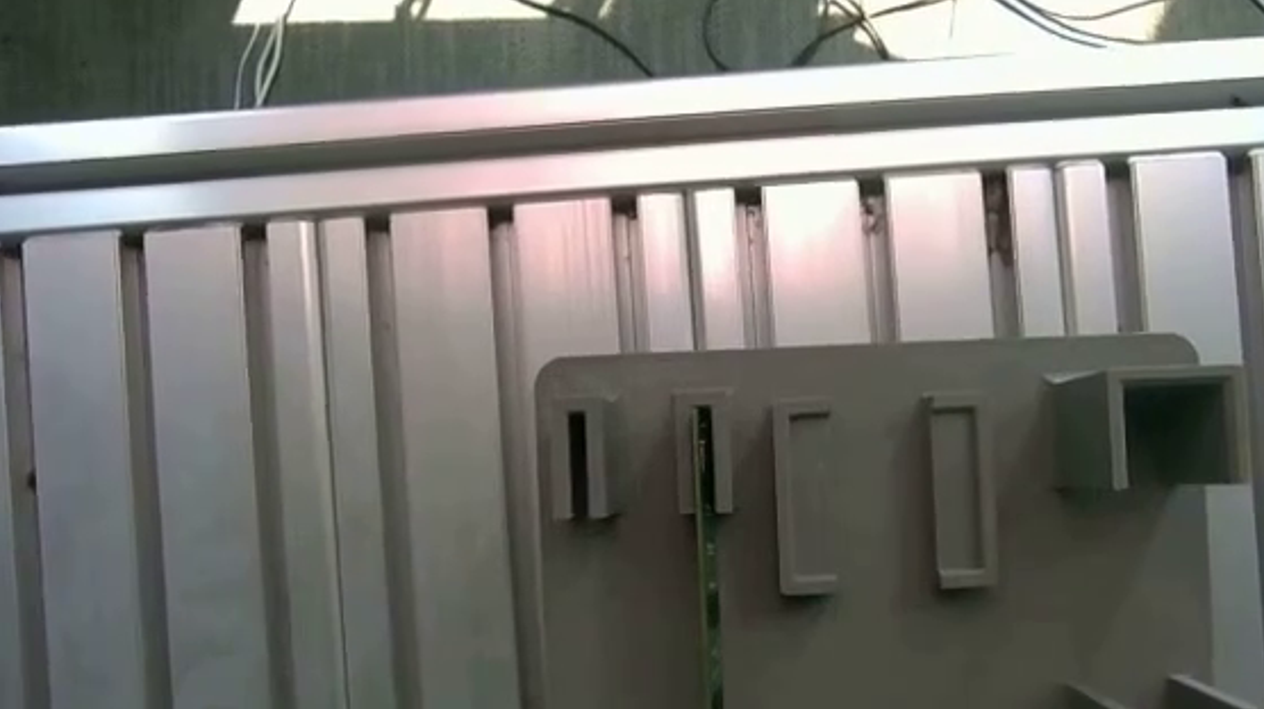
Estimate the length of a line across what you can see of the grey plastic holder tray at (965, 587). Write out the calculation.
True size ≈ 21.3 cm
Edge pixels: (530, 676), (1211, 649)
Size in the image = √((1211 - 530)² + (676 - 649)²) = 682 px
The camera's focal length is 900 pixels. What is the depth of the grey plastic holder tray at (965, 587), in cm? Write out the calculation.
Depth = focal length · true size / size in the image = 900 · 21.3 / 682 = 28.1 cm
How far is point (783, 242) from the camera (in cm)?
28.7
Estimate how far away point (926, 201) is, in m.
0.288
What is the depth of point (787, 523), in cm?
26.7
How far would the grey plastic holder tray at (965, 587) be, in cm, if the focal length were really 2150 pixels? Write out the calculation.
Depth = focal length · true size / size in the image = 2150 · 21.3 / 682 = 67.1 cm
